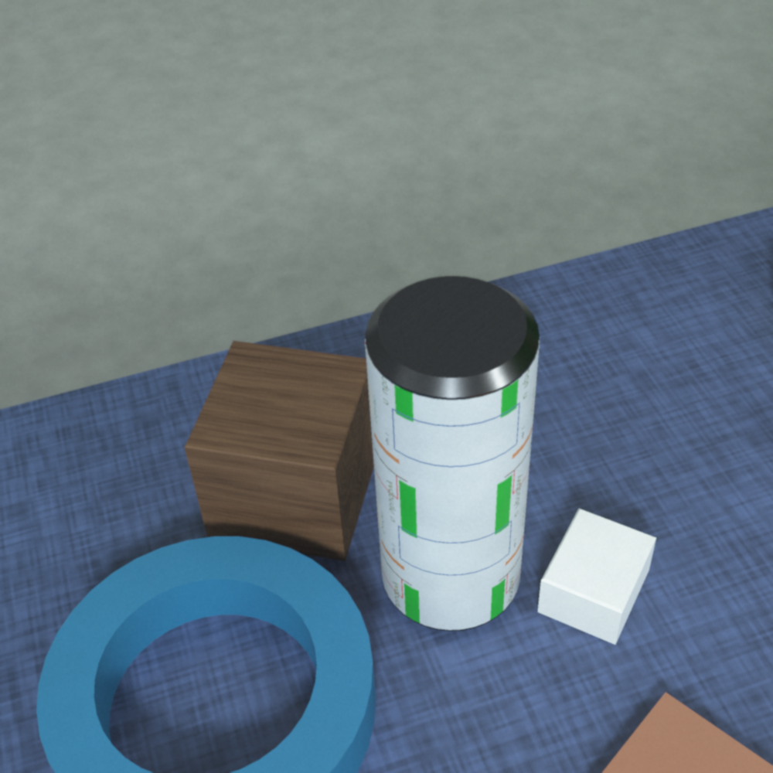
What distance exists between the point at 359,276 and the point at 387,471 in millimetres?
1619

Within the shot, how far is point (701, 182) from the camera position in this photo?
2117 millimetres

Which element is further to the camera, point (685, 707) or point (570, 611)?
point (570, 611)

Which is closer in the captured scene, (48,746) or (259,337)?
(48,746)

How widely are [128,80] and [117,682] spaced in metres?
2.221

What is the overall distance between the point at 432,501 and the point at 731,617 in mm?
137

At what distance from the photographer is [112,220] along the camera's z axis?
2106mm

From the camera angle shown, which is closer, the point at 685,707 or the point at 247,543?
the point at 685,707

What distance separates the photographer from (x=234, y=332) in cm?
188.4

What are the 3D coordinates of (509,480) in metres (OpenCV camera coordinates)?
(0.040, 0.030, 0.365)

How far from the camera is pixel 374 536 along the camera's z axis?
454 mm

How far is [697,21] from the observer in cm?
252.5

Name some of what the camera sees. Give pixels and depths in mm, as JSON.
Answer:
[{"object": "block", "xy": [596, 575], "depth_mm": 410}]

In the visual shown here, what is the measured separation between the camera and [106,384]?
0.518m

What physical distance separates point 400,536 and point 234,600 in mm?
77

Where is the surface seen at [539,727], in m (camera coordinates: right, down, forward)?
(0.053, 0.119, 0.394)

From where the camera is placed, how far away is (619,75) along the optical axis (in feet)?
7.821

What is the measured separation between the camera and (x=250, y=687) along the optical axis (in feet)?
1.343
